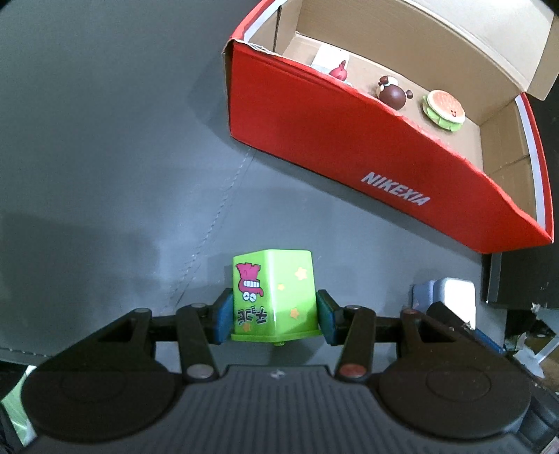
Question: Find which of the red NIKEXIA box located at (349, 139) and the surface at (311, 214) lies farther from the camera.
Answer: The surface at (311, 214)

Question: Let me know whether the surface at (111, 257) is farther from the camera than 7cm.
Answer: Yes

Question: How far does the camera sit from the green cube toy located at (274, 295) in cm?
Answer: About 12.5cm

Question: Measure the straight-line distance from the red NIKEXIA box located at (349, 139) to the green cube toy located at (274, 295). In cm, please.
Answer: About 11.0cm

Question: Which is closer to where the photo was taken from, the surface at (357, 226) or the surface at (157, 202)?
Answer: The surface at (157, 202)

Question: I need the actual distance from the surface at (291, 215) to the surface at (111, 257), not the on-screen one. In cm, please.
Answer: About 14.9cm

